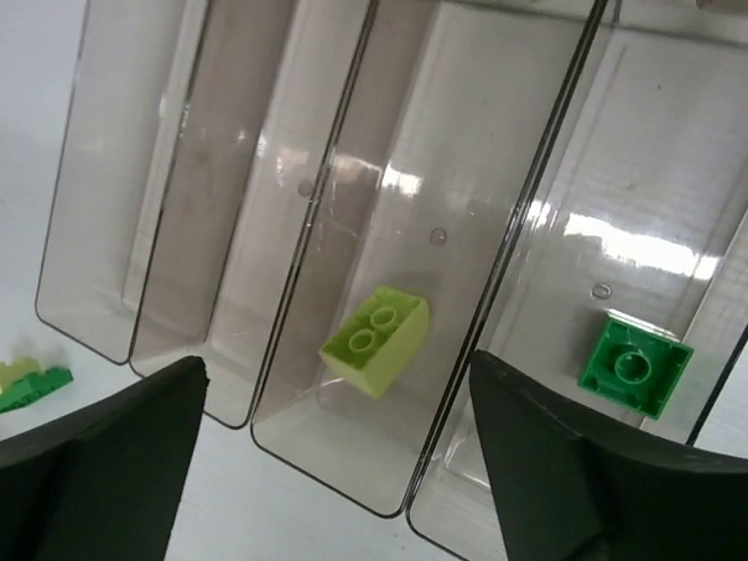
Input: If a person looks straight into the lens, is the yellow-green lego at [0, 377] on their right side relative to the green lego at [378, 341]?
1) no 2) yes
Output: 2
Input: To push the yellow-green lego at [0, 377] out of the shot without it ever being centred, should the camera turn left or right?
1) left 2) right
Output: 2
